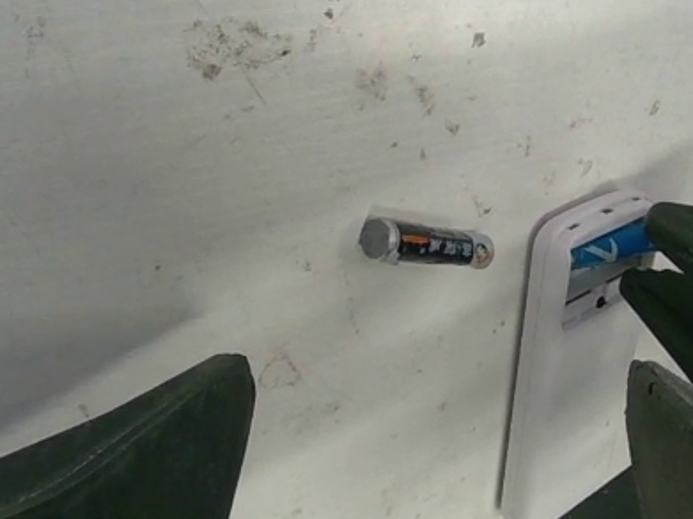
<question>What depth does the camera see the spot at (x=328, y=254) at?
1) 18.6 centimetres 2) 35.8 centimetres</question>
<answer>1</answer>
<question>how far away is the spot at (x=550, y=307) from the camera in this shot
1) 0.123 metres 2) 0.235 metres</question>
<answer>2</answer>
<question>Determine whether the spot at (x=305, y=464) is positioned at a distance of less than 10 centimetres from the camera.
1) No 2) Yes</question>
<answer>1</answer>
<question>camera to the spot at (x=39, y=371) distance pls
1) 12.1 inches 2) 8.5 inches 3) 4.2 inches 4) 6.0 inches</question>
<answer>4</answer>
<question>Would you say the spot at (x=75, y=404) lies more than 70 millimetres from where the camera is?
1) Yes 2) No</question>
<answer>1</answer>
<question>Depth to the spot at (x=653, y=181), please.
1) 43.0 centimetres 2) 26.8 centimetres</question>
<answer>2</answer>
